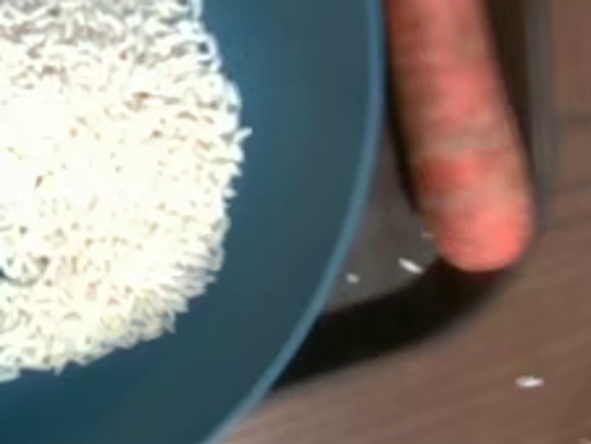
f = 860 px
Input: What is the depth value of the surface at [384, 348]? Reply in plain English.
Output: From the viewpoint of this photo, the surface at [384, 348] is 25.3 centimeters away.
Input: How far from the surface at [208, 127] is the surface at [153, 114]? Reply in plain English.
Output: The direct distance between the surface at [153, 114] and the surface at [208, 127] works out to 1.4 centimeters.
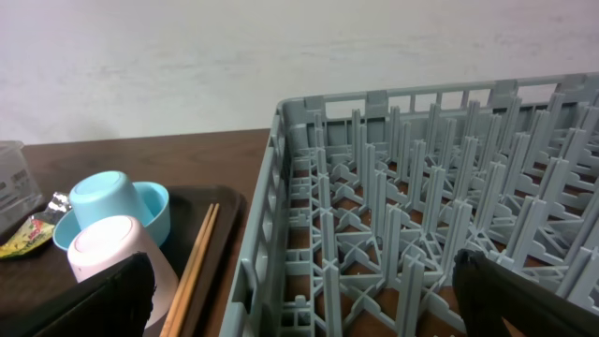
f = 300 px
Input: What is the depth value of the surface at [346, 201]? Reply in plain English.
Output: From the viewpoint of this photo, the surface at [346, 201] is 38.0 centimeters away.
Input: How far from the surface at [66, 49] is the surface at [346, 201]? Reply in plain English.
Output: The direct distance between the surface at [346, 201] and the surface at [66, 49] works out to 59.1 centimeters.
